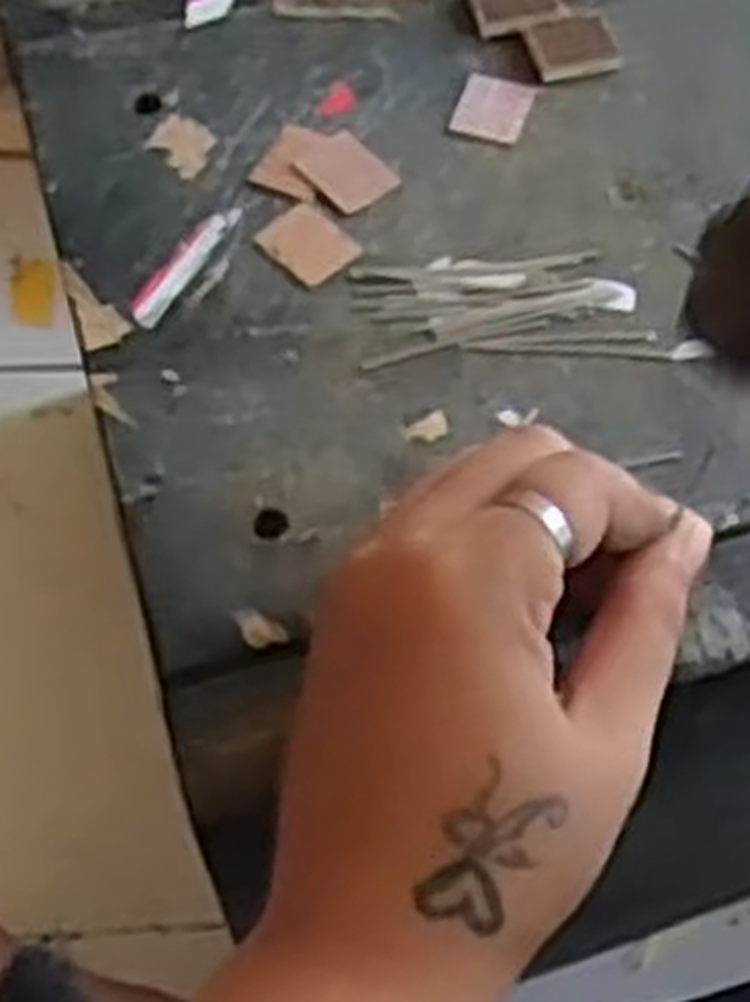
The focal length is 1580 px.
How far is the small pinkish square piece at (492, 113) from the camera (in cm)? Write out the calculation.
Edges: (457, 100), (527, 119)
Real size: about 2.0 cm
Size in the image = sqrt((527 - 457)^2 + (119 - 100)^2) = 73 px
Depth = focal length * real size / size in the image = 1580 * 2.0 / 73 = 43.3 cm
